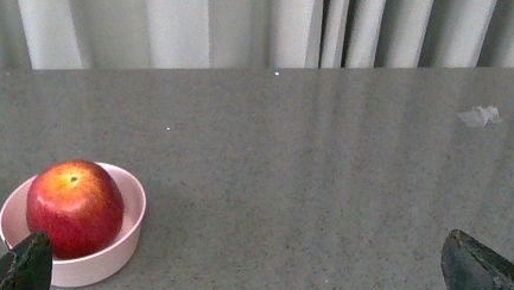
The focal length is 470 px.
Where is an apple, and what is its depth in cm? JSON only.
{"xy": [74, 202], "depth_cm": 35.6}
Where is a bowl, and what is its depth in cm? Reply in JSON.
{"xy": [82, 271], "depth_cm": 35.3}
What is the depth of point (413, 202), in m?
0.46
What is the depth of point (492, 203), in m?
0.46
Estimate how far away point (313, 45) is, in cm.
68.3
